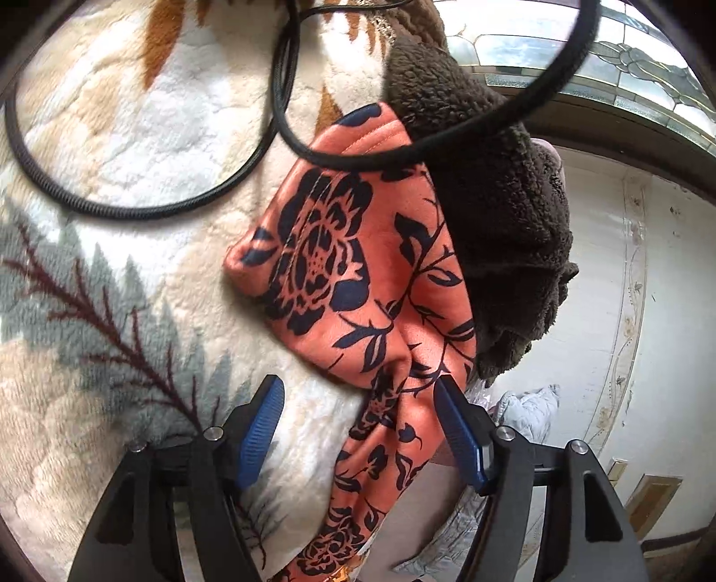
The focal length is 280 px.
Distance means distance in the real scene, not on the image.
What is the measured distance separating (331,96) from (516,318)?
310mm

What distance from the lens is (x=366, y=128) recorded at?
10.0 cm

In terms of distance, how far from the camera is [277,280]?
0.093 m

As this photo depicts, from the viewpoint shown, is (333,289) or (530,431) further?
(530,431)

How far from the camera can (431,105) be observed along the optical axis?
10.9cm

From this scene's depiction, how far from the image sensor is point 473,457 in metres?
0.069

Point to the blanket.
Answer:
(134, 134)

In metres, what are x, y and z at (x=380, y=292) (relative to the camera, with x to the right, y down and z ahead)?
(0.013, -0.009, 0.148)

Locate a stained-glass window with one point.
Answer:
(625, 53)

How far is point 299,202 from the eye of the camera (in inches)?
3.56

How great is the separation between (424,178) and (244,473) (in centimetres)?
14.7

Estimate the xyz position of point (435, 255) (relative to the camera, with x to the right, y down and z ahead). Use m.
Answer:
(0.043, -0.029, 0.144)

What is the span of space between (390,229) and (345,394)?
0.106 meters

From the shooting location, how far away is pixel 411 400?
0.546 ft

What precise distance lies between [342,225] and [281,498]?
16.3 centimetres

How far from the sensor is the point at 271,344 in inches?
4.32

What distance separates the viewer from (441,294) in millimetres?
153

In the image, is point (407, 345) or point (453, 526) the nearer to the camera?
point (407, 345)

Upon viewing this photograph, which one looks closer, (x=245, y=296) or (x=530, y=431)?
(x=245, y=296)
